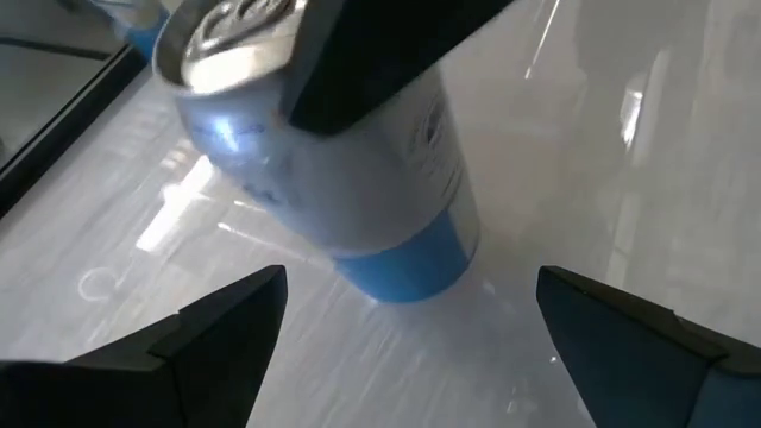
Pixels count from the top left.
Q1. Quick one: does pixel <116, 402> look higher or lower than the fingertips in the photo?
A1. Lower.

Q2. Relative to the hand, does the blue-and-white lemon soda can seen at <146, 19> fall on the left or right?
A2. Left.

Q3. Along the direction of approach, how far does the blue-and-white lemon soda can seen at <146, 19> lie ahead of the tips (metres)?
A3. Roughly 0.200 metres.

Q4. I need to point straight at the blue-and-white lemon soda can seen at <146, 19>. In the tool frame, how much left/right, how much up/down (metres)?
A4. 0.176 metres to the left, 0.095 metres up.

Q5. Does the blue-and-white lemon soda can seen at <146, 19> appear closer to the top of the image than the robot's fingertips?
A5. Yes.

